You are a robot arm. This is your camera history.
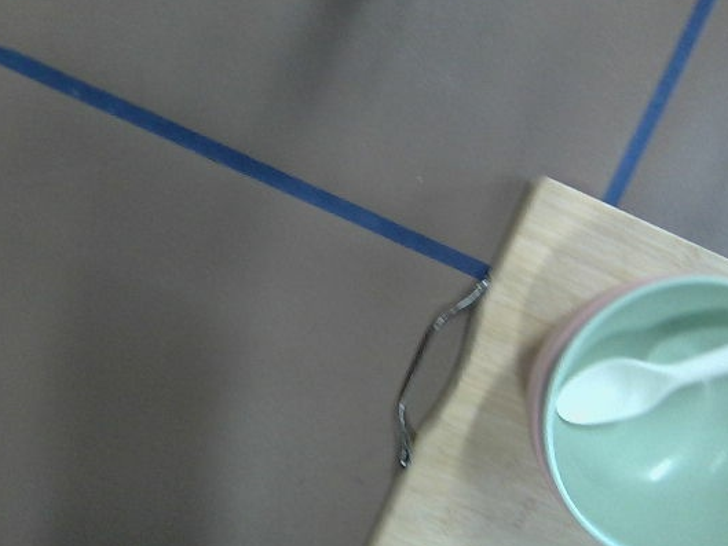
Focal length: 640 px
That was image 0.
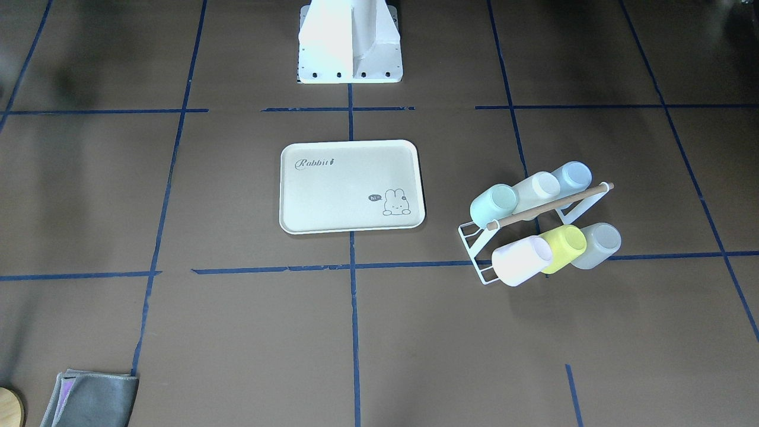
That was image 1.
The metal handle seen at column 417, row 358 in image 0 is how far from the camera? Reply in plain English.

Along the camera's viewing axis, the metal handle seen at column 417, row 358 in image 0 is 35.2 centimeters out.

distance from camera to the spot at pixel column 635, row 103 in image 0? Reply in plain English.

The z-distance from the camera to the spot at pixel column 635, row 103 in image 0 is 35.7 centimeters.

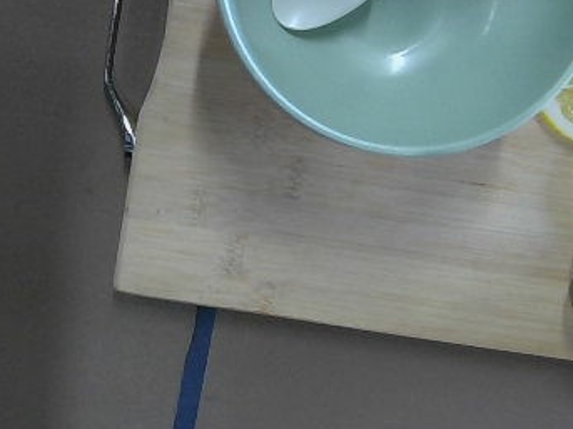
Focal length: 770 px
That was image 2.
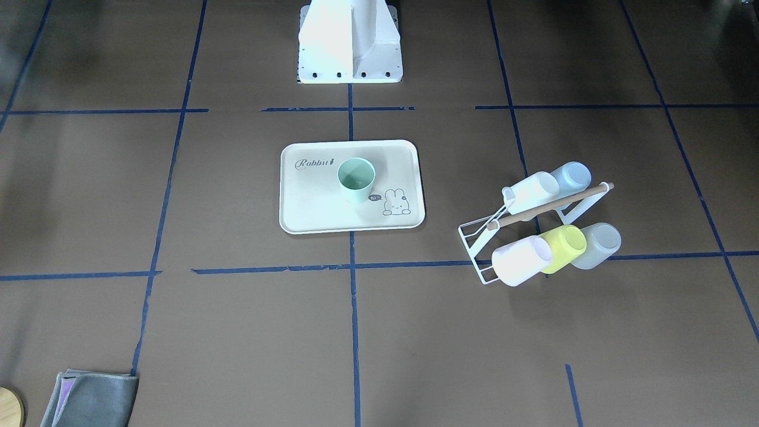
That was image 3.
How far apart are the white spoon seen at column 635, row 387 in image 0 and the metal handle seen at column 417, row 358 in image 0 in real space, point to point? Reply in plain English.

Going straight from the white spoon seen at column 635, row 387 in image 0 to the metal handle seen at column 417, row 358 in image 0 covers 11.2 centimeters.

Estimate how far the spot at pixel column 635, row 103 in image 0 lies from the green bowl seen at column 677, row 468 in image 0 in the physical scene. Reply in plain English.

The distance separating the green bowl seen at column 677, row 468 in image 0 and the spot at pixel column 635, row 103 in image 0 is roughly 19.8 centimeters.

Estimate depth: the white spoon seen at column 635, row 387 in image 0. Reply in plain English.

The depth of the white spoon seen at column 635, row 387 in image 0 is 31.6 centimeters.

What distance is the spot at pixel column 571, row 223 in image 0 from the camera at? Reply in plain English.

The estimated depth of the spot at pixel column 571, row 223 in image 0 from the camera is 34.2 centimeters.

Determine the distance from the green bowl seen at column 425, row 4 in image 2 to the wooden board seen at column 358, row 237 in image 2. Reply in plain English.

The real-world distance between the green bowl seen at column 425, row 4 in image 2 and the wooden board seen at column 358, row 237 in image 2 is approximately 10.5 centimeters.

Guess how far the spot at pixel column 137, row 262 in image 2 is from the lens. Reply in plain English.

Looking through the camera, the spot at pixel column 137, row 262 in image 2 is about 33.7 centimeters away.

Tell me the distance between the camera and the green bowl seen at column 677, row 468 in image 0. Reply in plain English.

The green bowl seen at column 677, row 468 in image 0 has a depth from the camera of 32.9 centimeters.

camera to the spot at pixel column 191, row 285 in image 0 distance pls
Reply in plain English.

The camera's distance to the spot at pixel column 191, row 285 in image 0 comes out to 33.8 centimeters.

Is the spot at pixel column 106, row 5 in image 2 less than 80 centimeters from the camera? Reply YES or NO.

YES.

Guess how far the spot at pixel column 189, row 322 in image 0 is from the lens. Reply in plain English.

The photo places the spot at pixel column 189, row 322 in image 0 at a depth of 33.9 centimeters.

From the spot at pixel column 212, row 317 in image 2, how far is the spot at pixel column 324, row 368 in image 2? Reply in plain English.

A string stretched from the spot at pixel column 212, row 317 in image 2 to the spot at pixel column 324, row 368 in image 2 would measure 5.7 centimeters.

